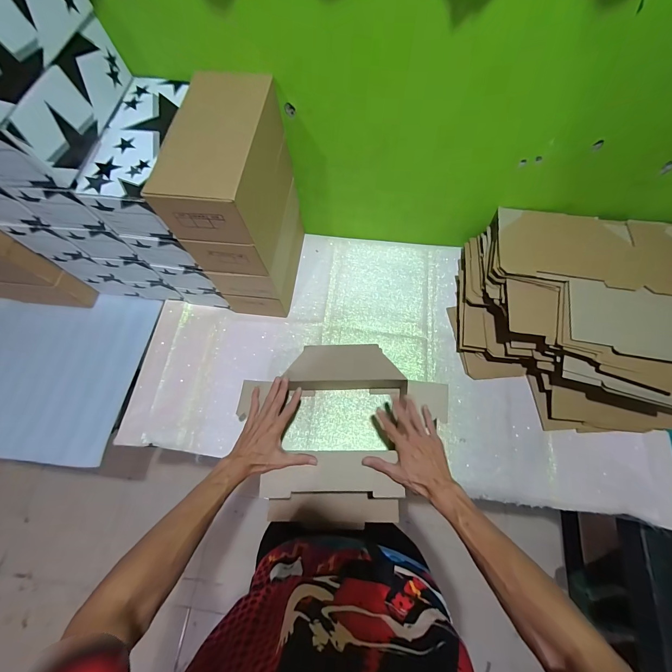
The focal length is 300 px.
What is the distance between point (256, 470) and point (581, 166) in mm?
835

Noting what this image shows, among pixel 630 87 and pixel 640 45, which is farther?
pixel 630 87

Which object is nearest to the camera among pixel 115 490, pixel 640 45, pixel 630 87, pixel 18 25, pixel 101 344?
pixel 18 25

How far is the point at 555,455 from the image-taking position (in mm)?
663

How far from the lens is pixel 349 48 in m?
0.47

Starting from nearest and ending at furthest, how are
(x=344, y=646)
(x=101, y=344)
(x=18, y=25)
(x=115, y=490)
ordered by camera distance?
(x=344, y=646) → (x=18, y=25) → (x=101, y=344) → (x=115, y=490)

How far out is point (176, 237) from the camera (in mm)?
526

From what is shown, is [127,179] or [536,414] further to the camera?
[536,414]

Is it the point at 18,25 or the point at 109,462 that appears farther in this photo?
the point at 109,462

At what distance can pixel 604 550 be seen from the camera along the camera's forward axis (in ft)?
3.15

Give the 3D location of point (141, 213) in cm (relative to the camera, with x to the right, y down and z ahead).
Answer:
(-31.0, -19.6, 48.6)

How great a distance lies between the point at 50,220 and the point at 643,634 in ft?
4.77

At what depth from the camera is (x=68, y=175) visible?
45.4 cm

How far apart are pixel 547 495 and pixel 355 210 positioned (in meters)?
0.77

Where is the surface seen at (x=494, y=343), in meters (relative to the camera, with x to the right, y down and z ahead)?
(0.357, 0.016, 0.685)

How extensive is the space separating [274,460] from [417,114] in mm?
665

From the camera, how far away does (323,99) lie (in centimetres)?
52.9

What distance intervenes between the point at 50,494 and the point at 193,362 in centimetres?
131.5

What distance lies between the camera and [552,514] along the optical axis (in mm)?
1283

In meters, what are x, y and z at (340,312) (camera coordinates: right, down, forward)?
(0.011, -0.060, 0.796)

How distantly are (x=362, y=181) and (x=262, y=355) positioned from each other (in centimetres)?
46.7

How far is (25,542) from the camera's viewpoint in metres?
1.34

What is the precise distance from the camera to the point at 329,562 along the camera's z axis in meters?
0.48
